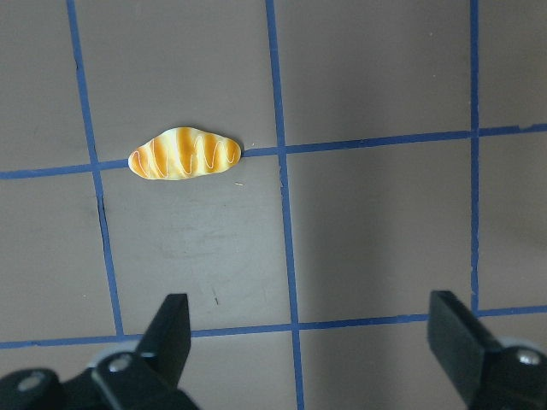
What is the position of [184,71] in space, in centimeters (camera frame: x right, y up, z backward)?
(-11.7, 16.1, -48.6)

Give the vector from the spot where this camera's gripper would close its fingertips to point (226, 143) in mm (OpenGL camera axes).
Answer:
(-76, 111, -320)

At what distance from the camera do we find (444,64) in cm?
47.7

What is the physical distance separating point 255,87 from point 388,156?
18.4cm

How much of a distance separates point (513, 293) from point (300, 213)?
0.30 meters

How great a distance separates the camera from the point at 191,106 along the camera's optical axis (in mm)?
492

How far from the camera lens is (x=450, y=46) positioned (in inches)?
18.66

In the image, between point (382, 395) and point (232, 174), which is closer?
point (232, 174)

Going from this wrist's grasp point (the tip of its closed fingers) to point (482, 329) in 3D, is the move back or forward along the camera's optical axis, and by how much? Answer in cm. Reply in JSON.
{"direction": "back", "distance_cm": 4.4}

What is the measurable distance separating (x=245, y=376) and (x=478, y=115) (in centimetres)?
45.6

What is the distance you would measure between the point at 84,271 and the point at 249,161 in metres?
0.27

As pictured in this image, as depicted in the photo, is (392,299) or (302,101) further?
(392,299)

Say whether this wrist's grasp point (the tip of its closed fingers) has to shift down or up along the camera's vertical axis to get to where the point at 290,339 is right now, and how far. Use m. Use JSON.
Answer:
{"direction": "down", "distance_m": 0.146}

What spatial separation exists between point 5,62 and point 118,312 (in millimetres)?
346

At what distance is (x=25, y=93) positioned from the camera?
1.623 feet

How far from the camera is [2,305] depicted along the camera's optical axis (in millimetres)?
544

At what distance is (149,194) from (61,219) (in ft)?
0.40

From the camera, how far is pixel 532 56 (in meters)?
0.47

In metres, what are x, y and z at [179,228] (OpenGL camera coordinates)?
(-0.132, -0.032, -0.519)

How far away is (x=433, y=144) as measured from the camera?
1.620 ft

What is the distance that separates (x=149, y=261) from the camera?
0.53 meters

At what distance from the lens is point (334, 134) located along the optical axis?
19.47 inches

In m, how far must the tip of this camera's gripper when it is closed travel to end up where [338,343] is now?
0.42

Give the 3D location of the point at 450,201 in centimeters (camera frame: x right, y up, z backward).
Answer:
(21.5, 0.3, -50.5)

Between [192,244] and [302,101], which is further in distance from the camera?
[192,244]
